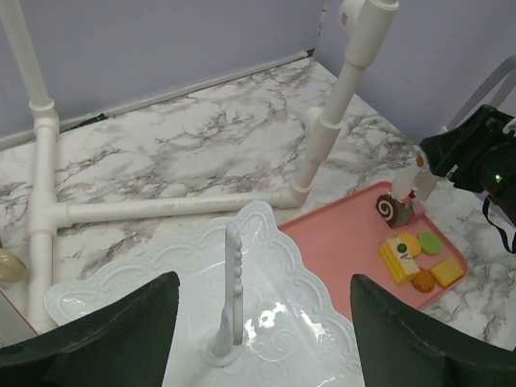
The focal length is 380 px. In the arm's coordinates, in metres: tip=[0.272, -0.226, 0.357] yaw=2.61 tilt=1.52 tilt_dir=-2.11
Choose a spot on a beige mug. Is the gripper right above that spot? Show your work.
Beige mug: pixel (0, 262)
Spot straight below the gripper: (237, 352)
Gap right in the picture ≈ -0.241 m
Gap up in the picture ≈ 0.138 m
Picture right, in the arm's axes = (cos(yaw), sin(yaw)) = (cos(2.61), sin(2.61)) = (-0.862, 0.507)
Picture up, in the arm's axes = (-sin(yaw), cos(yaw)) = (-0.507, -0.862)
Move = gap right × picture right + gap up × picture up = -0.241 × (-0.862, 0.507) + 0.138 × (-0.507, -0.862) = (0.138, -0.241) m
New position = tip + move = (0.272, -0.226) + (0.138, -0.241) = (0.410, -0.467) m
Distance to move = √(0.138² + (-0.241)²) = 0.278 m
Lined up (within 0.02 m)? 0.278 ≥ 0.02, so no
